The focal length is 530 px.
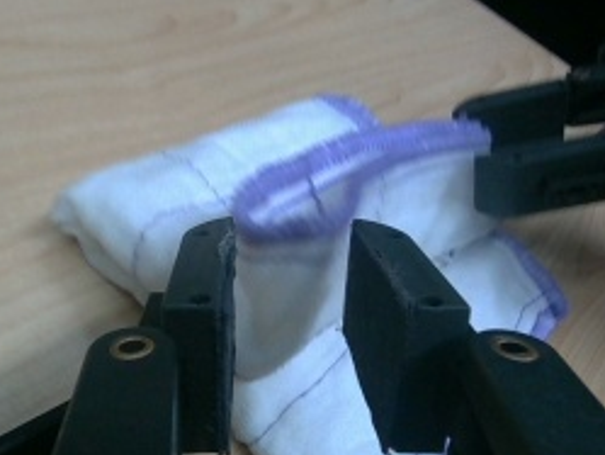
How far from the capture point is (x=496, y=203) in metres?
0.176

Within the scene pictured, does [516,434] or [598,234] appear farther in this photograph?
[598,234]

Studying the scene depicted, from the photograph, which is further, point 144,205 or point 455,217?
point 455,217

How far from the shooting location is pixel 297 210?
10.8cm

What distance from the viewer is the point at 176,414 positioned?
0.058 meters

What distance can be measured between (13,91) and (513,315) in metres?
0.208

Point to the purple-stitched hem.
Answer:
(358, 159)

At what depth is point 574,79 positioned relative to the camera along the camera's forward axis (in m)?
0.205

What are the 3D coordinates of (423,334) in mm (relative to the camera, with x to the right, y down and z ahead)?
(16, 15, 74)

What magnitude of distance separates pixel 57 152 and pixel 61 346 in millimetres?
78

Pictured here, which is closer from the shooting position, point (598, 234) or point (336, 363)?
point (336, 363)

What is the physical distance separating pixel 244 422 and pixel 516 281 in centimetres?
13.1

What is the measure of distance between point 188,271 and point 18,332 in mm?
83

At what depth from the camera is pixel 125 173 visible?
5.94 inches

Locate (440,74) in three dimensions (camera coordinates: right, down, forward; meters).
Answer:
(0.087, -0.097, 0.351)

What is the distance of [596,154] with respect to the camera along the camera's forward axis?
0.171 meters

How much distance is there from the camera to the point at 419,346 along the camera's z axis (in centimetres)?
7.4

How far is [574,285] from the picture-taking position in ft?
0.822
